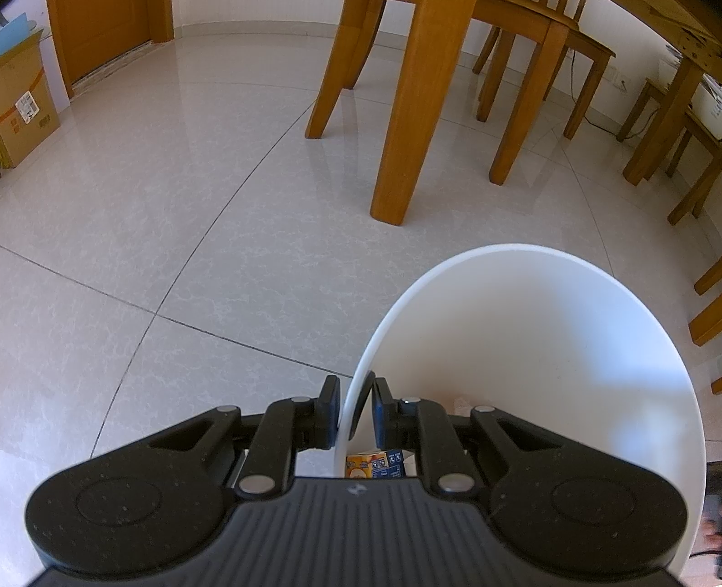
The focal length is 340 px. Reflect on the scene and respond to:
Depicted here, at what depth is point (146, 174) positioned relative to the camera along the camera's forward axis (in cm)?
55.9

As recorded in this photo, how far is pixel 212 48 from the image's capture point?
1069 millimetres

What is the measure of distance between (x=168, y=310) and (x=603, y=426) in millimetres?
499

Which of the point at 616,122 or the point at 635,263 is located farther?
the point at 616,122

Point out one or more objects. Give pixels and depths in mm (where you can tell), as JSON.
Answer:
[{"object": "table legs", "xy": [419, 107], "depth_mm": 391}, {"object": "bin", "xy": [533, 344]}, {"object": "floor", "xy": [178, 216], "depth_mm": 502}]

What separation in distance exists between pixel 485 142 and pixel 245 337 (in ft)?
2.50

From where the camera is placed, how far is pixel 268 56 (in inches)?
39.54

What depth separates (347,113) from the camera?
76.1 cm

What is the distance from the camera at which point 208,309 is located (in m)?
0.42

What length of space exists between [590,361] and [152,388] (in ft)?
1.47

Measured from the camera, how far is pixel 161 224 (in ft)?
1.60

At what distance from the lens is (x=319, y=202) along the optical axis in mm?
556

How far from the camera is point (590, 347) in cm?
19.7

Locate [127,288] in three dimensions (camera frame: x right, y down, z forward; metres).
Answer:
(-0.344, -0.012, 0.413)

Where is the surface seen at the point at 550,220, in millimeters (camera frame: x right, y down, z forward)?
(411, -162, 643)

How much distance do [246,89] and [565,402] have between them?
3.338 feet

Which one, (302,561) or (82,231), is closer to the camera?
(302,561)
